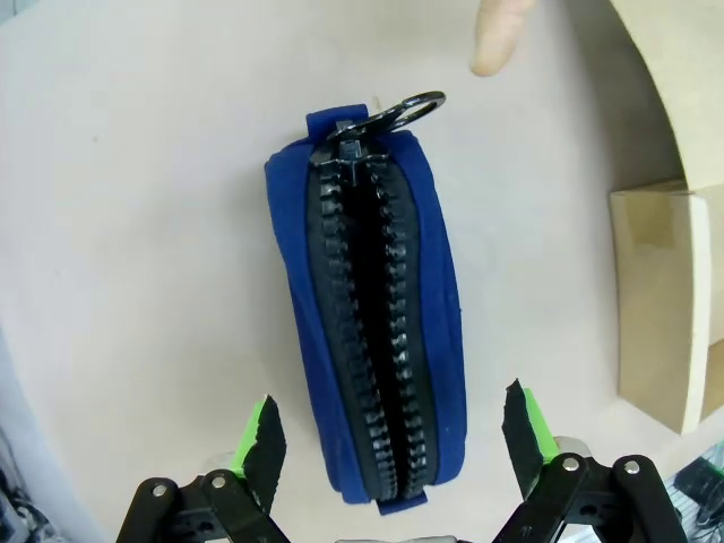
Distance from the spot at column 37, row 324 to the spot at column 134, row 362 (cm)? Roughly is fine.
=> 9 cm
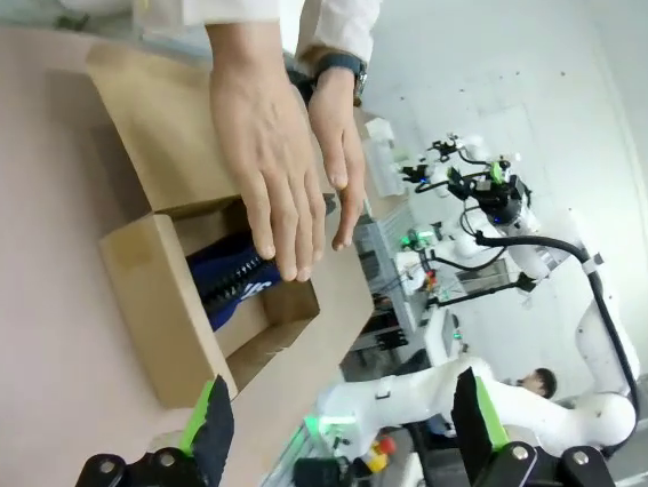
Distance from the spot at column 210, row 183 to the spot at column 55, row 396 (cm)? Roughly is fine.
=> 26 cm
